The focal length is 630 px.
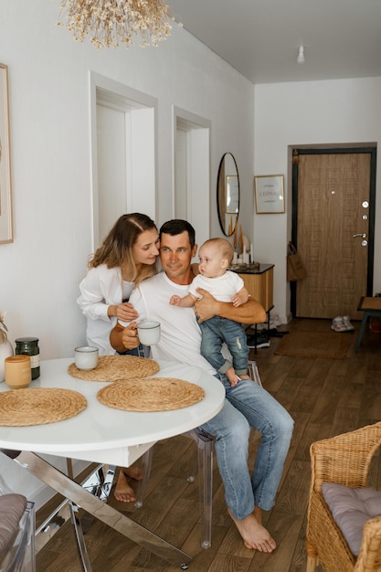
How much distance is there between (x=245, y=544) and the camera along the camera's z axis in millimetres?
2494

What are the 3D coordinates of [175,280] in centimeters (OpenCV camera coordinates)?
(-7, -2, 284)

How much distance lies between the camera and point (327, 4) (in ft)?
13.3

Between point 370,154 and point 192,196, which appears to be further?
point 370,154

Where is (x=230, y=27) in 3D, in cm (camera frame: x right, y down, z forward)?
(29, -186, 453)

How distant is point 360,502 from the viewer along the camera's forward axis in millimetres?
1895

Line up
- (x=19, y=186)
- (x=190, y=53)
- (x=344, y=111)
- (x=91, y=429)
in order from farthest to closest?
(x=344, y=111), (x=190, y=53), (x=19, y=186), (x=91, y=429)

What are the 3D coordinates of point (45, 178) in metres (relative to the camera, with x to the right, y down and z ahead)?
(-0.65, -0.48, 2.81)

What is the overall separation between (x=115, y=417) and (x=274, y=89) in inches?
218

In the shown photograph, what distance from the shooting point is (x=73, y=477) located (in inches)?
122

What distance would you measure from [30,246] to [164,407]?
3.83 ft

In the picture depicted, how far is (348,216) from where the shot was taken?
7.02 meters

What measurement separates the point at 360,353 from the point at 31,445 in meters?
4.46

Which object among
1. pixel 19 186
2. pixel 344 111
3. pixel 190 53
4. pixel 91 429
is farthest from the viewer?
pixel 344 111

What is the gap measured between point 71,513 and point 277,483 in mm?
861

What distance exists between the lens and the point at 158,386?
2086 mm

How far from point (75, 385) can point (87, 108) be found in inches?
61.9

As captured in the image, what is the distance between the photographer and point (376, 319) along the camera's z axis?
6.50 metres

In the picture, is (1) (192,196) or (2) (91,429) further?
(1) (192,196)

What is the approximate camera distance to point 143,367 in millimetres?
2326

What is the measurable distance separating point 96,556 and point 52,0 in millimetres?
2335

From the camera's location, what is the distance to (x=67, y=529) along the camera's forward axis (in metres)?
2.63

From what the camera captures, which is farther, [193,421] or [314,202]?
[314,202]
